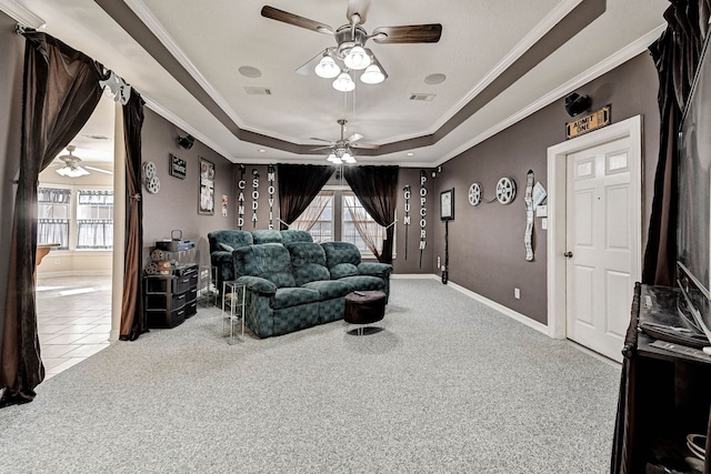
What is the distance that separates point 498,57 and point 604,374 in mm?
3059

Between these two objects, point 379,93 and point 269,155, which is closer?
point 379,93

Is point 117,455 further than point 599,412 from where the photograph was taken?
No

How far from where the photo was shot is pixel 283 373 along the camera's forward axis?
263 cm

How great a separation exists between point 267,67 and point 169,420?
3.33 m

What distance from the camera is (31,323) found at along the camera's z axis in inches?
89.0

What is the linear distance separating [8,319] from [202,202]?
3.55 metres

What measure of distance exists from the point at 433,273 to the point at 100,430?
6.56 m

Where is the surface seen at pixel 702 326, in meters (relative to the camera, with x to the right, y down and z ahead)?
(1.22, 0.32, 1.12)

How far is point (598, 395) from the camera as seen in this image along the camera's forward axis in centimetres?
230

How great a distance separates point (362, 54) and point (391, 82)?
1653mm

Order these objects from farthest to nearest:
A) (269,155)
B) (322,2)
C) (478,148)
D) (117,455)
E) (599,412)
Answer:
1. (269,155)
2. (478,148)
3. (322,2)
4. (599,412)
5. (117,455)

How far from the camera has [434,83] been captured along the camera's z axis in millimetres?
3828

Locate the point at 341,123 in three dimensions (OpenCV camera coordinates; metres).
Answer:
(-0.23, -1.85, 5.22)

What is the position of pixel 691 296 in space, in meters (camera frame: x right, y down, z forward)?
(1.49, 0.27, 1.42)

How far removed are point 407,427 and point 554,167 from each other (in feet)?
10.3

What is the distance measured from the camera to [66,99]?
2.50 meters

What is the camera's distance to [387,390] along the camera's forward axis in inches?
93.1

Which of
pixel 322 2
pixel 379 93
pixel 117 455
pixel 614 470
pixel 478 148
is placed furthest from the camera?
pixel 478 148

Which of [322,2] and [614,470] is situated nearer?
[614,470]

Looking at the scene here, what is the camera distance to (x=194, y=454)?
1.69 m

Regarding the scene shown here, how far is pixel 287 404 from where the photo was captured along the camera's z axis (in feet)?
7.11

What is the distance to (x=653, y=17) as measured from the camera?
223 centimetres
